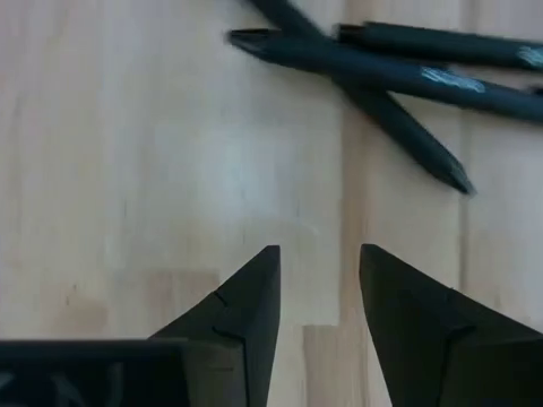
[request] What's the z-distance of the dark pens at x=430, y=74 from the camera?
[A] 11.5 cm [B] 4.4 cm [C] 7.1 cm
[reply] A
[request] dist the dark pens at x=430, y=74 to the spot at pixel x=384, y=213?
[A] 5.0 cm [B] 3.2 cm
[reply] A
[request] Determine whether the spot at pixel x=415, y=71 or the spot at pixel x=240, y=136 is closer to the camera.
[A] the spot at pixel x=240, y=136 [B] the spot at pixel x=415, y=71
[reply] B
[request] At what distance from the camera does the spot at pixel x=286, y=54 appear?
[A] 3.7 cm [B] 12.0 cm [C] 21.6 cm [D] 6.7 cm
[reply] B
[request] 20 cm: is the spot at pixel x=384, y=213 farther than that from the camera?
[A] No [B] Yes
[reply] A
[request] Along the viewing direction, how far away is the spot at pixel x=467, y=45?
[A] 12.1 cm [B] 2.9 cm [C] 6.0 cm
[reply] A
